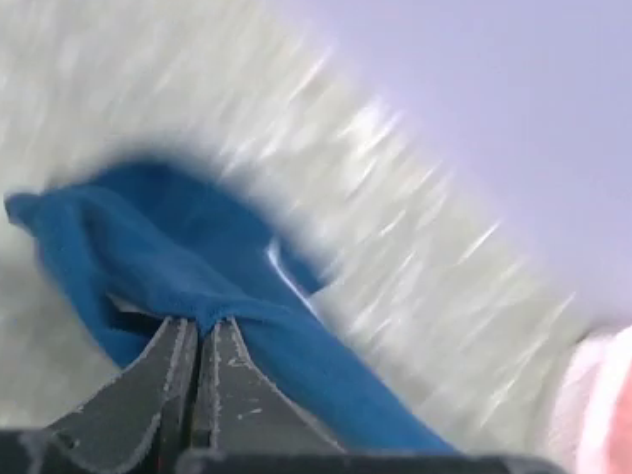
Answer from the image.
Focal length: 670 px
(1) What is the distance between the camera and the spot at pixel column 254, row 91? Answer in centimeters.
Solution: About 63.0 cm.
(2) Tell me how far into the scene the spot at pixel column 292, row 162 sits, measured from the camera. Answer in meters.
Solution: About 0.648 m.
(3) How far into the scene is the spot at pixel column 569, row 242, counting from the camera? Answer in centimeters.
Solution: About 76.6 cm.
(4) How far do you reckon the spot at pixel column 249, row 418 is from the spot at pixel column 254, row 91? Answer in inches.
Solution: About 22.5 in.
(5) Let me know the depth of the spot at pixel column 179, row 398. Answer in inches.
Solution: About 3.6 in.
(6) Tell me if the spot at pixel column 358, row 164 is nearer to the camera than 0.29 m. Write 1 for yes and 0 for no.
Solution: 0
